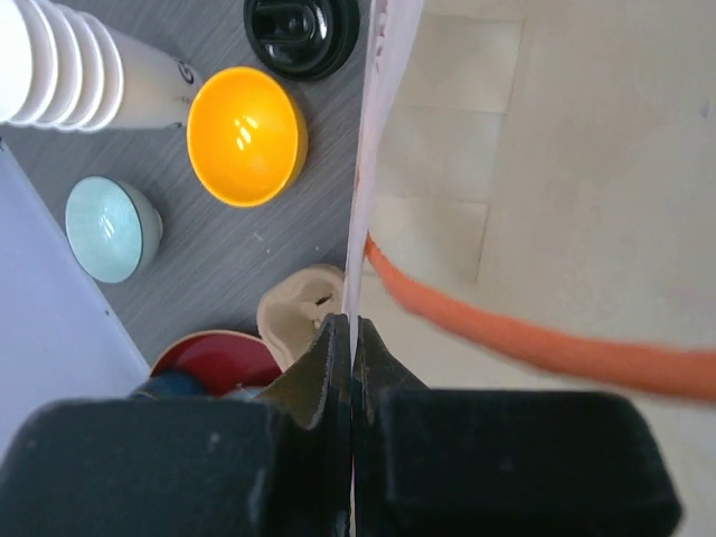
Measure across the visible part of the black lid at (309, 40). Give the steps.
Actual size ≈ 8.7 cm
Edges: (248, 40), (356, 40)
Size in pixels = 356 - 248 = 108 px
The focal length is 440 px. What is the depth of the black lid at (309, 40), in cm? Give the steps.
Distance from the camera = focal length * actual size / size in pixels = 440 * 8.7 / 108 = 35.4 cm
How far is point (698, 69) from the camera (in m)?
0.287
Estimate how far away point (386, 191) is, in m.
0.355
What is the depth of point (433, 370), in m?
0.395
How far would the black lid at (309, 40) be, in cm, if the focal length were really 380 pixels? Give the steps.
Distance from the camera = focal length * actual size / size in pixels = 380 * 8.7 / 108 = 30.6 cm
